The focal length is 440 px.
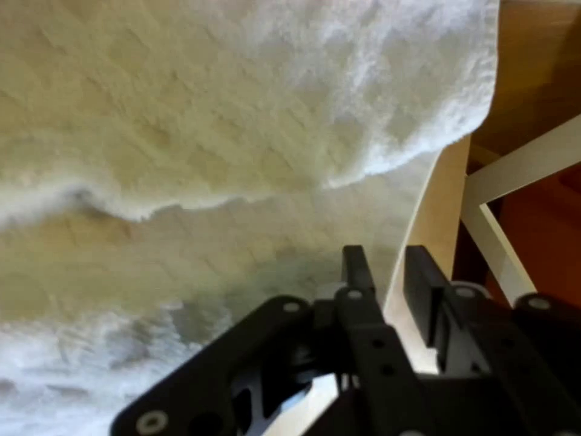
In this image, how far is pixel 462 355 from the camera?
10.9cm

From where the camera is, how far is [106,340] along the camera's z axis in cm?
14.6

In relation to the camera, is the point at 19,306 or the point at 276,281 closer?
the point at 19,306

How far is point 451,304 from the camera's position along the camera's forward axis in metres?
0.120

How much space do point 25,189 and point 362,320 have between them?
99 mm

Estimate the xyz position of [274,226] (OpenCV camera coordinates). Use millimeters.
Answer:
(-6, 3, 165)

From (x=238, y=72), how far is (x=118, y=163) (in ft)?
0.157

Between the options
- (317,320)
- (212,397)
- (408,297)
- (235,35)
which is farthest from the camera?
(408,297)

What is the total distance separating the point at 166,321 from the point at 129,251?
0.027 metres

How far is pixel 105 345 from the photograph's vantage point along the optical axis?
14.7 cm

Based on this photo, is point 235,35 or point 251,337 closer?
point 251,337

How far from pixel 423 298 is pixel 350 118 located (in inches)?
2.65

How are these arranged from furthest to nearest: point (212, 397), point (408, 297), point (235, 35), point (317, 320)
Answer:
point (408, 297)
point (235, 35)
point (317, 320)
point (212, 397)

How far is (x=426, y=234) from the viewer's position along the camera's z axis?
0.251 metres

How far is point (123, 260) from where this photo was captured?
14.9cm

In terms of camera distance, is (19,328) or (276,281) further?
(276,281)

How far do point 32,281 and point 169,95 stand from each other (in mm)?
70

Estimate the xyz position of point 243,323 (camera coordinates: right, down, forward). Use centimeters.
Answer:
(-1.2, 2.7, 11.3)

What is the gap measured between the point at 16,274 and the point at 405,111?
0.458 feet

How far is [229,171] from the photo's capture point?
0.492 ft

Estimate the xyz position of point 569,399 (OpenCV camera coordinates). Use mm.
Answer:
(49, 32, 76)

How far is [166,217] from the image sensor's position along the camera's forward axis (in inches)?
6.04

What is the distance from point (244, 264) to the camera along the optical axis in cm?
16.3
